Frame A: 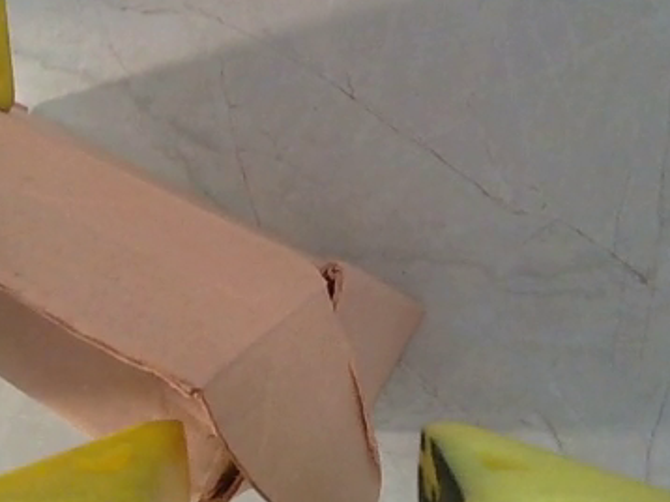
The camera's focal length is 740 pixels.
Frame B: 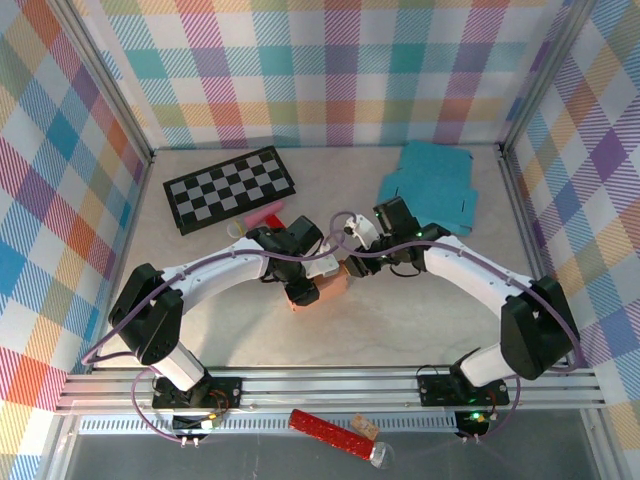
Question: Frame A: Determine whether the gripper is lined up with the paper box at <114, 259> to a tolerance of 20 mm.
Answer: no

